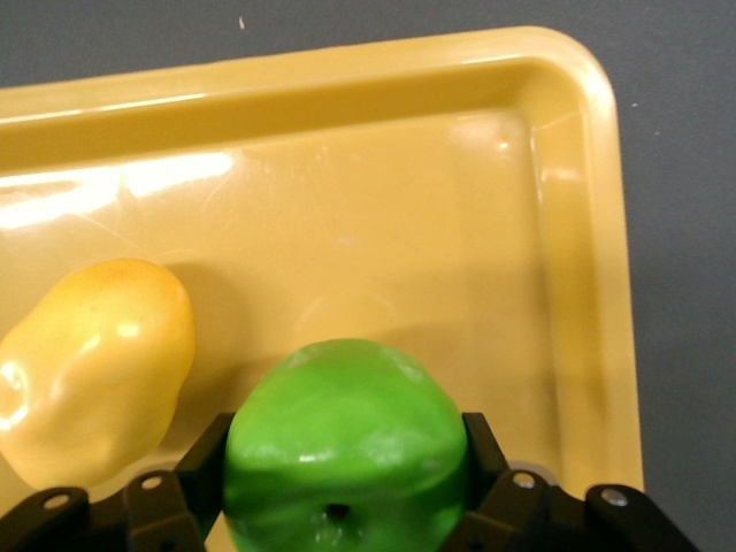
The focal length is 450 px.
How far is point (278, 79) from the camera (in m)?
0.17
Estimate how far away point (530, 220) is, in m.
0.21
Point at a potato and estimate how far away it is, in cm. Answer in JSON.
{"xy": [92, 369], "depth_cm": 15.1}
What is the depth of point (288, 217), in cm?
20.2
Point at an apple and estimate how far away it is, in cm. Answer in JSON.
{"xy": [344, 443], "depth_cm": 12.1}
